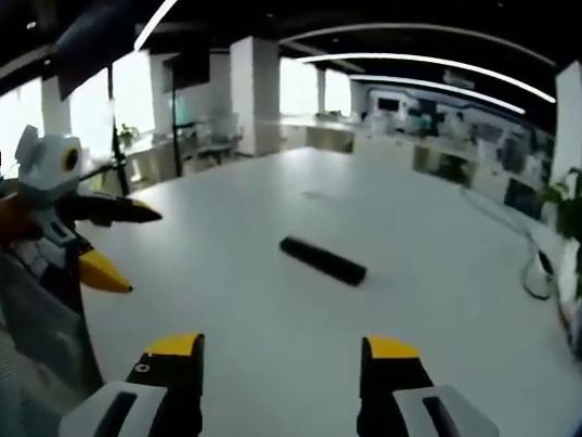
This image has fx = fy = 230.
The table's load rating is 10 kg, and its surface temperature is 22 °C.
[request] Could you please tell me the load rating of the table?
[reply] 10 kg
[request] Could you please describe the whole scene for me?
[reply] A wide-angle view shows a large white table in an office, with a dark, narrow object lying on it. Gripper fingers with yellow tips are in the foreground, and another yellow-tipped gripper is on the left. Bright windows, ceiling lights and workspaces fill the background.
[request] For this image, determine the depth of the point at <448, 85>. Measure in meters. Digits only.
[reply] 3.33
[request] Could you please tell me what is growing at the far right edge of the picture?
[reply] It is a green leafy plant.
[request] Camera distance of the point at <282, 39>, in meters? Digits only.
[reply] 3.14
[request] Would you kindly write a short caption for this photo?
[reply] A robot's gripper reaches over a pale tabletop in a modern office.
